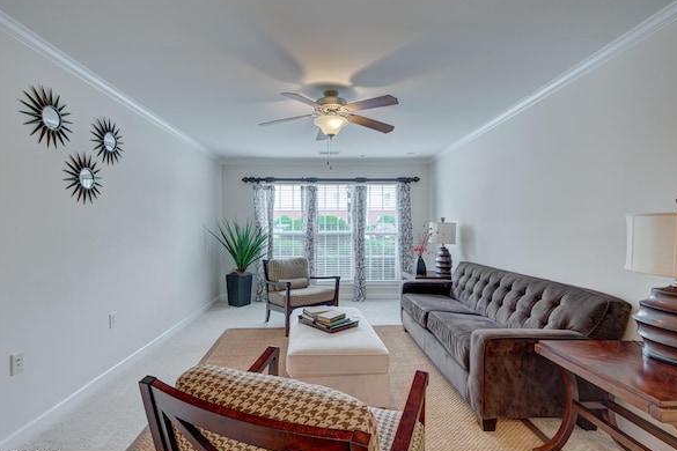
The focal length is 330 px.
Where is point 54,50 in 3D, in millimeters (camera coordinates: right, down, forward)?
(-1856, -1146, 2156)

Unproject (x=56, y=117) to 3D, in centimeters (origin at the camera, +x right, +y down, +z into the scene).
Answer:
(-192, -73, 222)

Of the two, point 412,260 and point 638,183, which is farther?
point 412,260

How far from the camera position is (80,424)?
2.07m

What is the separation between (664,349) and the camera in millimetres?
1510

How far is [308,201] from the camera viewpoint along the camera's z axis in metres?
5.71

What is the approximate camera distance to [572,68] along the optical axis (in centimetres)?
252

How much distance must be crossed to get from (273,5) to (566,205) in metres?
2.50

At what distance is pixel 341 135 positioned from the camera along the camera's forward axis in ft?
14.0

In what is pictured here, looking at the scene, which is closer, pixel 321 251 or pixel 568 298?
pixel 568 298

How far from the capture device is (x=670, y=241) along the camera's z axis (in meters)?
1.43

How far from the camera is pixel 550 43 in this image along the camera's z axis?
2.18m

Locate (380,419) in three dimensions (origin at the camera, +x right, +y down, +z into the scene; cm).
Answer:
(18, 85, 144)

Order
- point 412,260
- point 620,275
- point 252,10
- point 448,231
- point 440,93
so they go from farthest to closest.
point 412,260 → point 448,231 → point 440,93 → point 620,275 → point 252,10

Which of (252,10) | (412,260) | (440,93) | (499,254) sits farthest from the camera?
(412,260)

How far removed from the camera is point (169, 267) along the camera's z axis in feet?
12.5

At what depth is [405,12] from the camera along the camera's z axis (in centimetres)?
185

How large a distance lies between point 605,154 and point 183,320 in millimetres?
4516

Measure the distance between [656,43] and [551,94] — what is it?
84cm

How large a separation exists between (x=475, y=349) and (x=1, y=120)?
3.12 metres

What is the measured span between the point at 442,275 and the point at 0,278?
13.8 ft

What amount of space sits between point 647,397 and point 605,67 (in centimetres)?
211

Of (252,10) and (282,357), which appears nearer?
(252,10)
